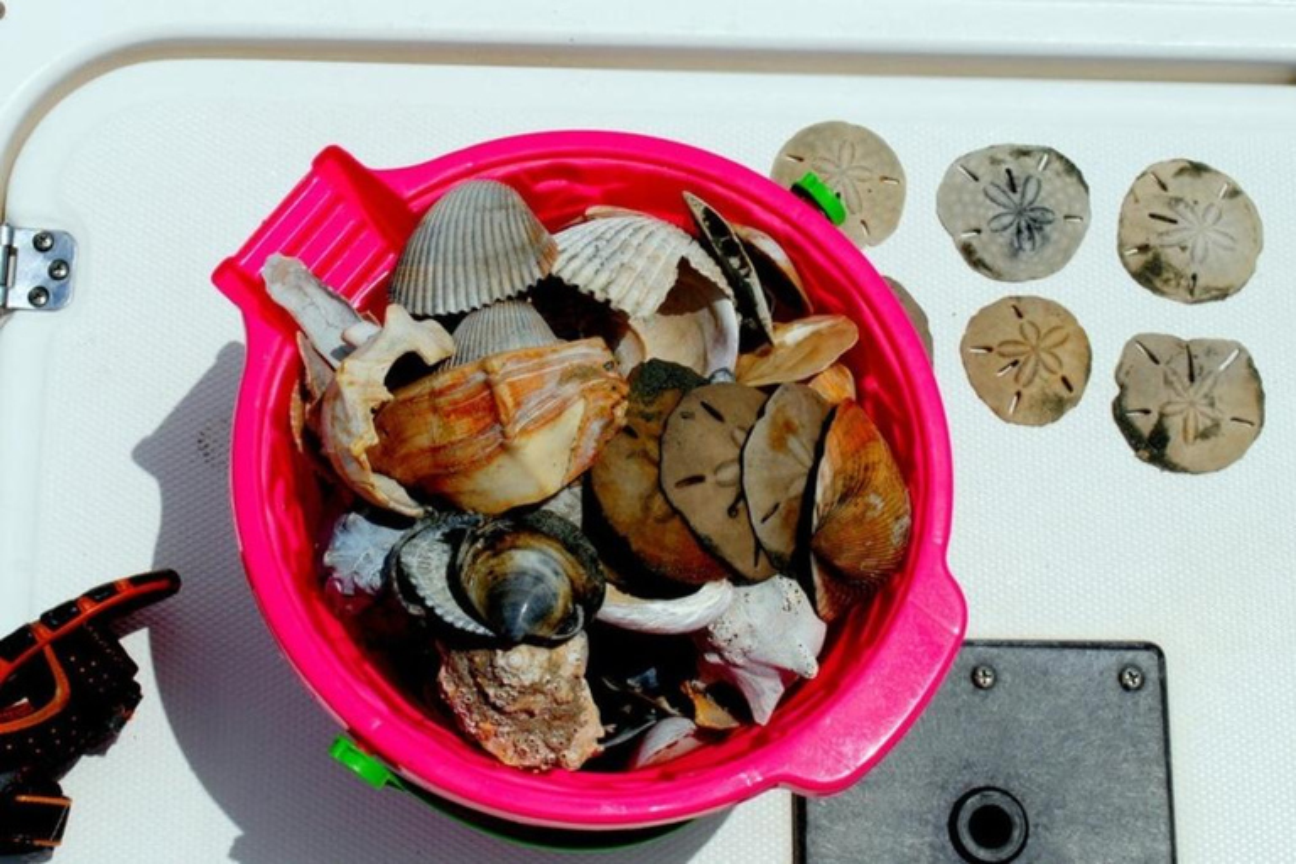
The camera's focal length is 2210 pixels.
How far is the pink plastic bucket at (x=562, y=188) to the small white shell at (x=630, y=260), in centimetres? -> around 6.4cm
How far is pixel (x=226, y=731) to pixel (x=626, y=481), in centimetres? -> around 21.6cm
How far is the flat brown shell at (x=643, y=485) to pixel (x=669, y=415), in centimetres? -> around 2.7cm
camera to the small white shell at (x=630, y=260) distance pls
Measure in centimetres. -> around 79.9cm
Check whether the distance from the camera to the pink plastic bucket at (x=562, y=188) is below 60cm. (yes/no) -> no
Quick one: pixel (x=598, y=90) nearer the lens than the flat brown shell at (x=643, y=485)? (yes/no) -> no
